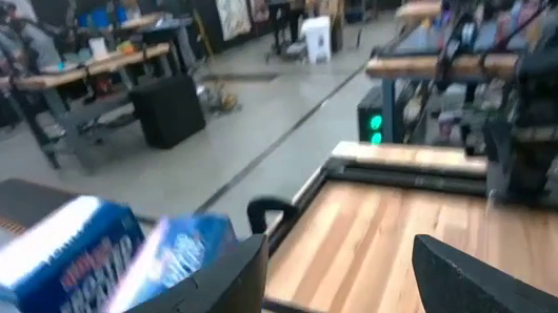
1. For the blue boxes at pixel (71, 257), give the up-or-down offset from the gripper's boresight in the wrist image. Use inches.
down 1.3
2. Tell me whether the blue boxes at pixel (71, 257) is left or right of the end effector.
left
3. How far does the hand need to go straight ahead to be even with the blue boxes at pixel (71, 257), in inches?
2.0
